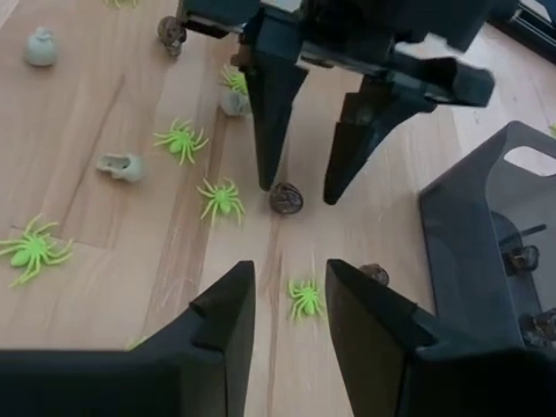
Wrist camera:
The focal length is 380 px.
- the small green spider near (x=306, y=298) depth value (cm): 22.4
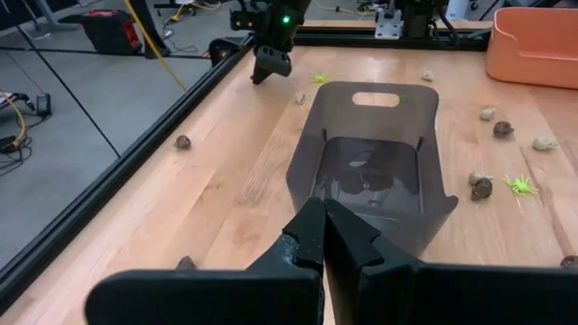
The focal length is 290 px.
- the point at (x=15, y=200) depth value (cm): 173.3
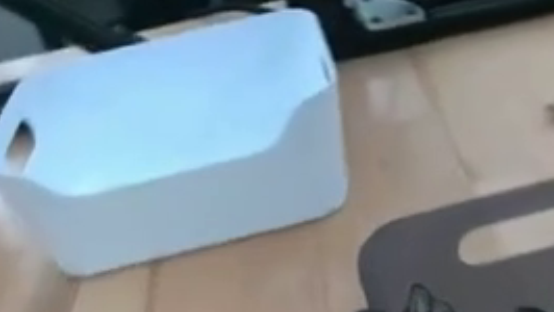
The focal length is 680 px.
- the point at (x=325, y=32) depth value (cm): 57.2
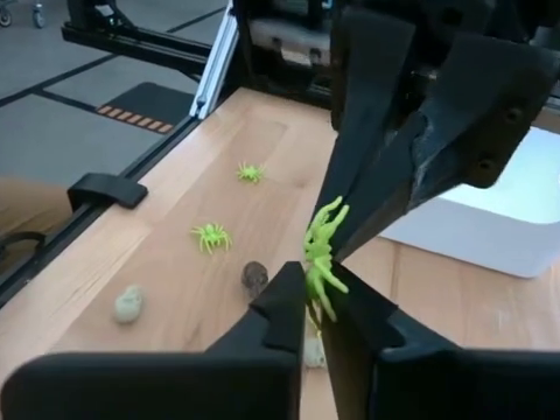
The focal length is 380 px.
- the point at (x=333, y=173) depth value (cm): 12.1
